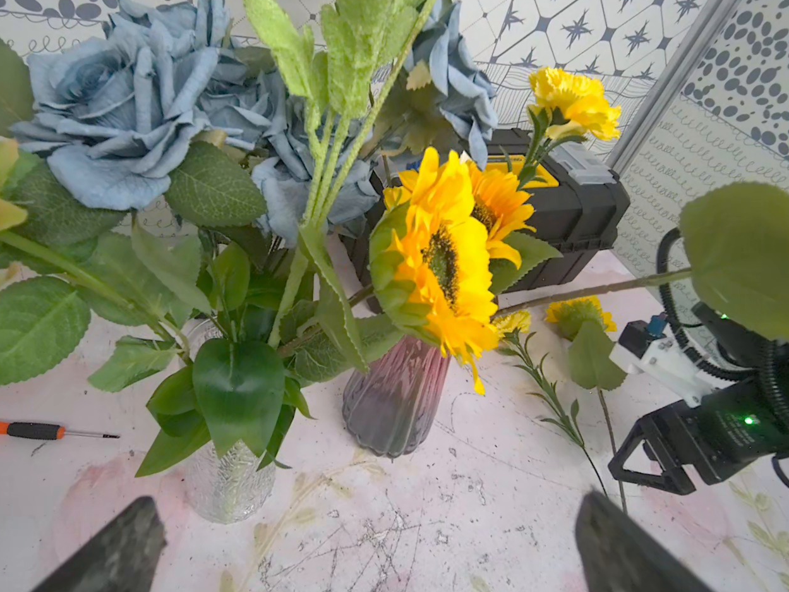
closest to fingertips between the sunflower stem at (669,277) and the screwdriver - the sunflower stem
pre-approach fingertip alignment for the yellow bloom at (573,95) - right by 14.0 cm and up by 6.2 cm
TCP approach offset of the yellow bloom at (573,95) - 25.0 cm
